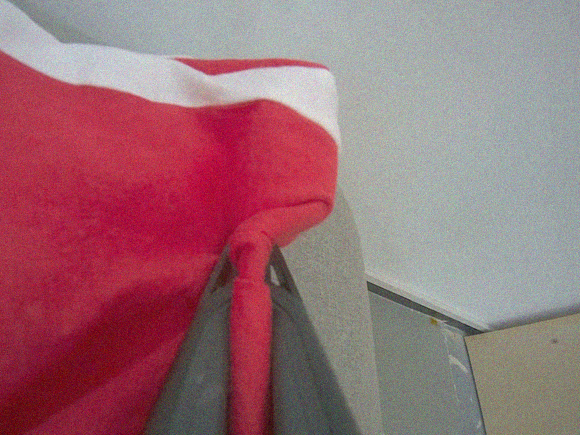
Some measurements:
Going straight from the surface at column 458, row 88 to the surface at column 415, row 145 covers 7.5 cm.
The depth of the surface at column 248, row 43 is 31.7 cm.
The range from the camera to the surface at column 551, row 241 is 51.7 cm.
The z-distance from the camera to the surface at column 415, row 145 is 39.9 cm.
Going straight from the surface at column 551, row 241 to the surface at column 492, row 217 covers 13.1 cm.
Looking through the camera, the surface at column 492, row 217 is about 48.5 cm away.
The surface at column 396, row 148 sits 40.5 cm from the camera.
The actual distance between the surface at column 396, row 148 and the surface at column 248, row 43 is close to 22.1 cm.
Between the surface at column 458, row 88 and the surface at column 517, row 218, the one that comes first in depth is the surface at column 458, row 88.
